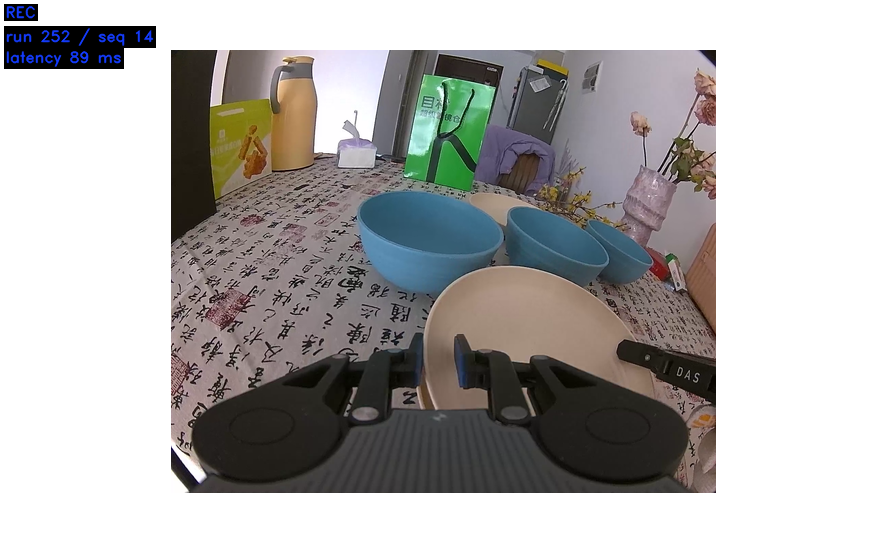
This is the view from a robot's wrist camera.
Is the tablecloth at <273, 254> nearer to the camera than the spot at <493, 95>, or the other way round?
The tablecloth at <273, 254> is in front.

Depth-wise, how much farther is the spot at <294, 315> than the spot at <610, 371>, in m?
Approximately 0.030 metres.

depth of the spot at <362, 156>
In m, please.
The spot at <362, 156> sits about 0.619 metres away.

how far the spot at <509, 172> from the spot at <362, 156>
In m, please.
Around 0.826 metres.

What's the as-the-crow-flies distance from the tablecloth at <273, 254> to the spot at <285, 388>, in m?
Straight line: 0.278 metres.

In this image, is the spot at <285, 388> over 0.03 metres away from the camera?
Yes

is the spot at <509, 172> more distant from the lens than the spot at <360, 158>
Yes

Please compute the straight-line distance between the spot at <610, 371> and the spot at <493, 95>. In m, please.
Around 0.602 metres, point to point.

